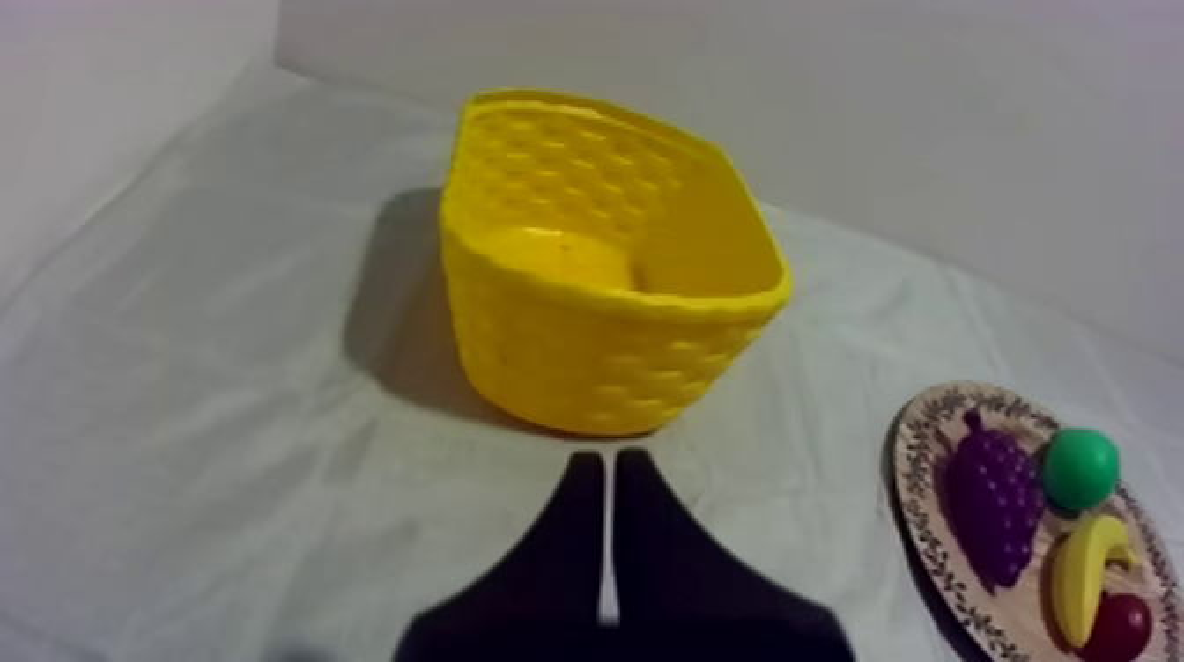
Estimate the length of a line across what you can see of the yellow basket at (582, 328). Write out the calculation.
Physical size ≈ 16.4 cm
Edge pixels: (442, 234), (775, 309)
Apparent size = √((775 - 442)² + (309 - 234)²) = 341 px
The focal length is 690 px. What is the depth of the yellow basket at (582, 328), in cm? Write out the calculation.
Depth = focal length · physical size / apparent size = 690 · 16.4 / 341 = 33.2 cm
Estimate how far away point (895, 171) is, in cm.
67.3
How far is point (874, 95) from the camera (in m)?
0.626
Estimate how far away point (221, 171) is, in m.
0.485
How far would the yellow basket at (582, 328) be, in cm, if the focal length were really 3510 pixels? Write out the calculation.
Depth = focal length · physical size / apparent size = 3510 · 16.4 / 341 = 168.8 cm
